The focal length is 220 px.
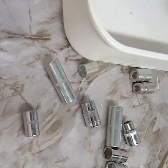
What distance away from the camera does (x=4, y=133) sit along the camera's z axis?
21.5 cm

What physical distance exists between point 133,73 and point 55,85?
0.401ft

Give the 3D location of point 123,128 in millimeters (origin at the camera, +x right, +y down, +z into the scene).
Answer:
(47, 56, 307)

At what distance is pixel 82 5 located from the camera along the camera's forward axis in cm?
23.1

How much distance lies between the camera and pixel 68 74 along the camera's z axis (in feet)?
0.902

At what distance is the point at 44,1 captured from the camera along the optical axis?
27.4 cm

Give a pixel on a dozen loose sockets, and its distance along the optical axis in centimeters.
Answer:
(112, 127), 28.5 centimeters

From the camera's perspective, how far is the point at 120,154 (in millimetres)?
278

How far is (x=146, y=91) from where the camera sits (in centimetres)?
32.6

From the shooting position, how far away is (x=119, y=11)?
13.17 inches

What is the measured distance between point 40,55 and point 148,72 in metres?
0.149

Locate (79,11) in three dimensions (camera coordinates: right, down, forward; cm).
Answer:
(-0.7, -6.4, 23.7)

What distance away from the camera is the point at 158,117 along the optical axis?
34.9 cm
